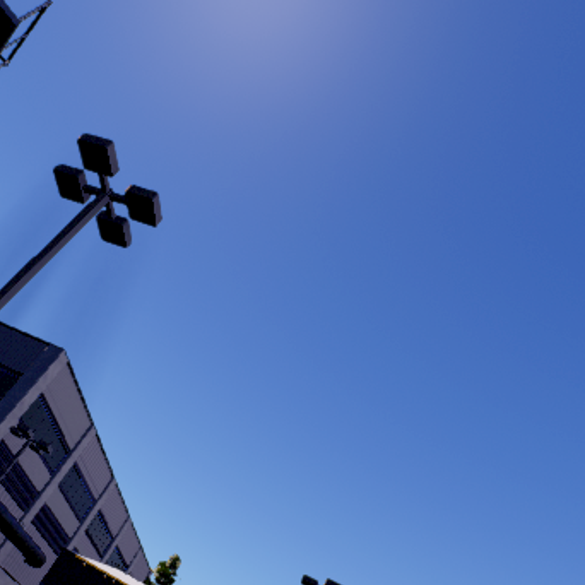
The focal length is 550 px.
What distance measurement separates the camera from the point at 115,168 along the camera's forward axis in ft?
34.5

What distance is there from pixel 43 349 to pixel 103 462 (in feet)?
42.6

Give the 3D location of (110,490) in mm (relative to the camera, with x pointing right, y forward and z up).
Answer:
(-14247, 39436, -15551)

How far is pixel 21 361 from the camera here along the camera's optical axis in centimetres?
2769

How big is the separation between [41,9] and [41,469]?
1042 inches

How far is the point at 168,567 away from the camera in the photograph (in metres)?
54.1

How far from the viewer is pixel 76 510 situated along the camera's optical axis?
35.4m

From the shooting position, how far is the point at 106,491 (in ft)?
128

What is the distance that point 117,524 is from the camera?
43356 mm

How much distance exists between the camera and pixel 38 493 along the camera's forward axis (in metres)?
30.1

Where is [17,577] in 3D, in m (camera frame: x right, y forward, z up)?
(-17.44, 30.49, -18.22)

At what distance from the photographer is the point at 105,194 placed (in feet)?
35.9

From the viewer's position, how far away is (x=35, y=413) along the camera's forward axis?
27.8m

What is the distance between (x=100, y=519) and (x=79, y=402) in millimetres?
14130

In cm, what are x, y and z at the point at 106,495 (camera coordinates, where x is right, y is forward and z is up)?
(-1442, 3911, -1586)

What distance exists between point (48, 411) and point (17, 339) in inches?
175
